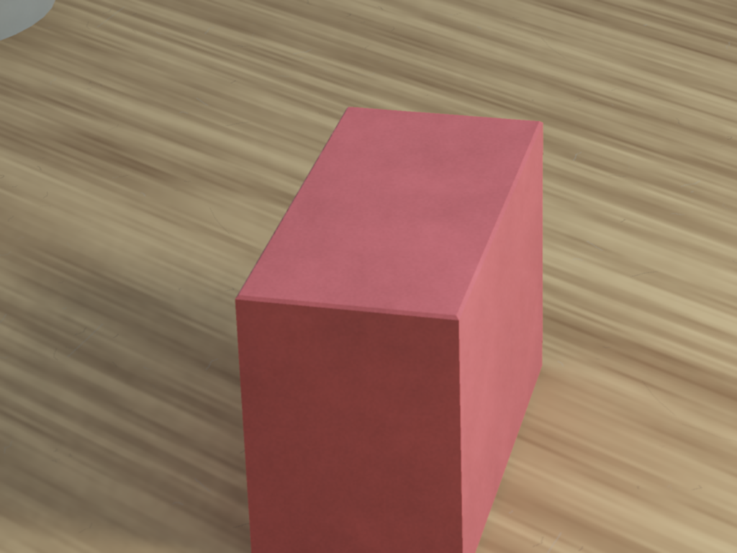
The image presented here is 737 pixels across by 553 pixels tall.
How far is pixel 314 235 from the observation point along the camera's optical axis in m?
0.638

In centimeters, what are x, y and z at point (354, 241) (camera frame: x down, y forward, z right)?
(-0.9, 63.5, -0.4)

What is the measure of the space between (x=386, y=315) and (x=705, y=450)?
0.418ft

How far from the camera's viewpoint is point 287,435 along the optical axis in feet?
2.060

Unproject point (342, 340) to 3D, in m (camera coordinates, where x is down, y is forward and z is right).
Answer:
(0.015, 0.611, -0.006)

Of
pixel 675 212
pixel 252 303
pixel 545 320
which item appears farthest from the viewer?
pixel 675 212

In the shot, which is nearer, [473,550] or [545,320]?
[473,550]

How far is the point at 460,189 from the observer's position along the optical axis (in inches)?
25.91

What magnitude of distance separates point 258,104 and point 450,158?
22.9 cm

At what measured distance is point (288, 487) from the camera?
2.085ft

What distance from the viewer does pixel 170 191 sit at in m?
0.836

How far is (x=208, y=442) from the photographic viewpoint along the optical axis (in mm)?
701

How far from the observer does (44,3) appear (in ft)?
3.176

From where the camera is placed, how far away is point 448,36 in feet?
3.085

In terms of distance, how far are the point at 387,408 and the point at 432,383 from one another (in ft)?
0.047

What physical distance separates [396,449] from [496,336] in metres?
0.048

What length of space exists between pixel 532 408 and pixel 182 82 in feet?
0.831

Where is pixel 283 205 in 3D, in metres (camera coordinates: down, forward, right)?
(-0.023, 0.825, -0.028)

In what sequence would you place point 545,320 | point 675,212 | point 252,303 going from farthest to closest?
point 675,212 > point 545,320 > point 252,303

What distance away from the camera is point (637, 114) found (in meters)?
0.877

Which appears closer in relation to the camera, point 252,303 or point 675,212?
point 252,303

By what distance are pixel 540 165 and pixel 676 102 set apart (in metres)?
0.200

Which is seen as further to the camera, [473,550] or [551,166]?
[551,166]
